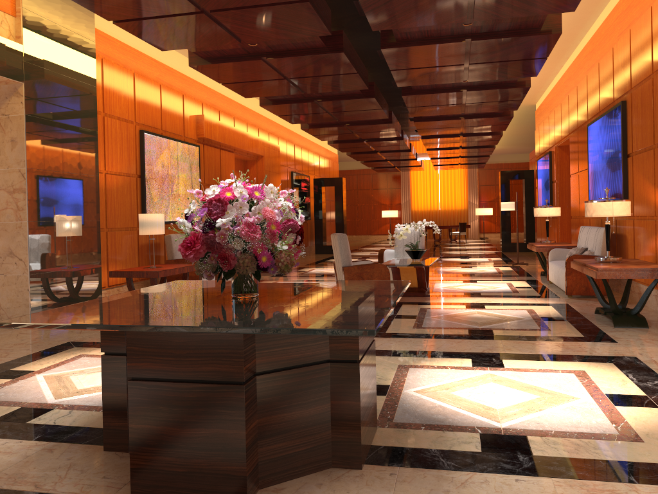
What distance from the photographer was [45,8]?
6.71 metres

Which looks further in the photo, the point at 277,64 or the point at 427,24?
the point at 277,64

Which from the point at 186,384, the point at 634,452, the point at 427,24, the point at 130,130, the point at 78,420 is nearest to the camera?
the point at 186,384

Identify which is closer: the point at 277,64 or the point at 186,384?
the point at 186,384

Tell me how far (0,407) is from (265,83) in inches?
251

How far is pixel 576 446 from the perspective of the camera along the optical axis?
278cm

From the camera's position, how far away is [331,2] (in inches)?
313

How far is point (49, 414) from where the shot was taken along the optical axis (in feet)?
11.3

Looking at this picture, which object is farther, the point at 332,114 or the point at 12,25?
the point at 332,114

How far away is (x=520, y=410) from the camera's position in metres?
3.31

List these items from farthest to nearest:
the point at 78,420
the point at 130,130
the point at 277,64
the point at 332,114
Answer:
the point at 332,114 → the point at 130,130 → the point at 277,64 → the point at 78,420

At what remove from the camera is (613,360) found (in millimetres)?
4388

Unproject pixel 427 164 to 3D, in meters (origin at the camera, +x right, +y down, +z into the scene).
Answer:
(5.07, -3.07, 29.28)

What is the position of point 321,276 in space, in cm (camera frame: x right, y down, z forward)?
(-15, 105, 1132)

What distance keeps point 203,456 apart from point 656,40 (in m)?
6.39

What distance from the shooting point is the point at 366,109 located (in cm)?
1122

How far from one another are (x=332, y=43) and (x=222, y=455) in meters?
6.05

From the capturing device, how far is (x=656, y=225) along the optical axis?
6.36 meters

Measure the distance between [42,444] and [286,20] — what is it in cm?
469

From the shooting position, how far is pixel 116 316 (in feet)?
8.03

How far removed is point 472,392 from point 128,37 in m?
7.42

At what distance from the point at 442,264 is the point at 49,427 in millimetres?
11336

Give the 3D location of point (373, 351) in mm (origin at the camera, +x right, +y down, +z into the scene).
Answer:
(231, 667, 2988)
